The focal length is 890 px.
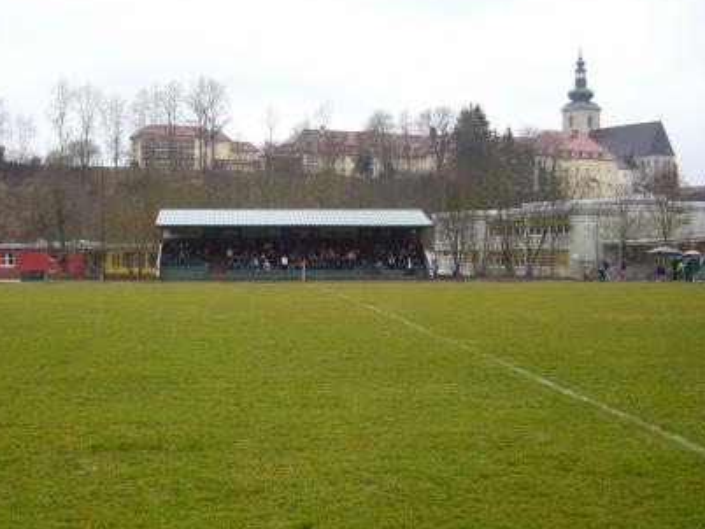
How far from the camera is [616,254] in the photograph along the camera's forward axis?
7931 centimetres

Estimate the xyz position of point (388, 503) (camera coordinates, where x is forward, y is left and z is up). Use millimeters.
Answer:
(6636, -264, -1778)

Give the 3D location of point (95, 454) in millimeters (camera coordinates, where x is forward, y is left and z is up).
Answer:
(8055, 2354, -1744)

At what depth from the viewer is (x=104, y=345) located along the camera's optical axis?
16.7 m

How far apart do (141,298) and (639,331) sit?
20272mm

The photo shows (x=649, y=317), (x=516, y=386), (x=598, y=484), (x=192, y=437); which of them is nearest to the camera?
(x=598, y=484)

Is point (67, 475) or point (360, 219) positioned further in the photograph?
point (360, 219)

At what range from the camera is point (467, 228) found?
7741cm

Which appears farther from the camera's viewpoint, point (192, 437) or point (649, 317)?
point (649, 317)

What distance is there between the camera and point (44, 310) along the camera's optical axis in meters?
26.6

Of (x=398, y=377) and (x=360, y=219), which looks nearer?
(x=398, y=377)

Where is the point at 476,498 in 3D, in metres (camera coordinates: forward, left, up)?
(6.79, -0.93, -1.77)

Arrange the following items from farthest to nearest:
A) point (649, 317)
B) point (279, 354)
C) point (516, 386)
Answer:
point (649, 317), point (279, 354), point (516, 386)

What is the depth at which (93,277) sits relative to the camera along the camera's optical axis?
205 ft

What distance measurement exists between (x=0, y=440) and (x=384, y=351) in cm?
871

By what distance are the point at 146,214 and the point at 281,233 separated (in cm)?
1453

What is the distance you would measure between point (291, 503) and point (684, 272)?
55.6 meters

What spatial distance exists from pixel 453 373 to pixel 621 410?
10.9 ft

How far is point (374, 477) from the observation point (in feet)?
24.2

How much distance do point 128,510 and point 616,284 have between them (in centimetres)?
4948

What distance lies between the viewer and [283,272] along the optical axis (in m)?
62.2

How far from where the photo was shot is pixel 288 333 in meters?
19.5

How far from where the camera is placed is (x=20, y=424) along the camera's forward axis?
367 inches
